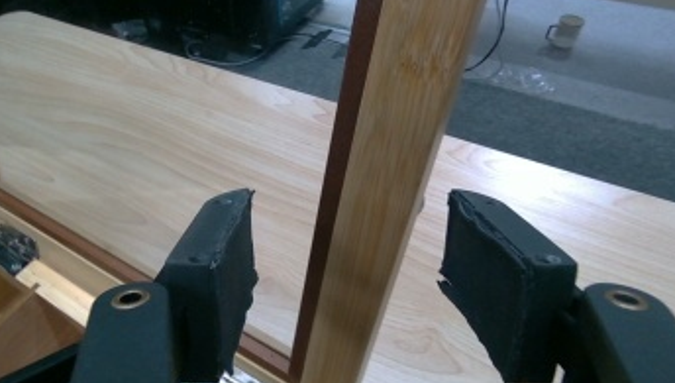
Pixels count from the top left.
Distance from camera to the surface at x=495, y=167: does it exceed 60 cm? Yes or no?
No.
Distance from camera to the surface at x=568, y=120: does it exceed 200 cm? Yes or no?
No.
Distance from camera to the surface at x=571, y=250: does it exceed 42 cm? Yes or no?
No.
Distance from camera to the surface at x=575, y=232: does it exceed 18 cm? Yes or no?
Yes.
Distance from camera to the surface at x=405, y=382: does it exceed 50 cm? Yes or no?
No.
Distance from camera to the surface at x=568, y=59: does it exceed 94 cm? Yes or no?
Yes.
